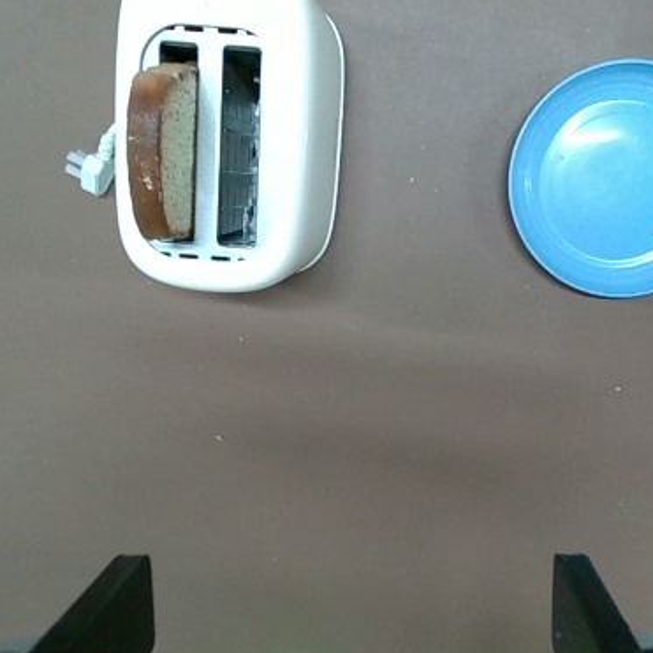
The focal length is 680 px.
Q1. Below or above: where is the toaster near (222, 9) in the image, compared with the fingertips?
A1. above

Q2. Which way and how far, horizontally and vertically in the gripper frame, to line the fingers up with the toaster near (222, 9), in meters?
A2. left by 0.101m, up by 0.229m

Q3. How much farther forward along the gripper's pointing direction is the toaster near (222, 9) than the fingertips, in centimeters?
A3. 28.5cm

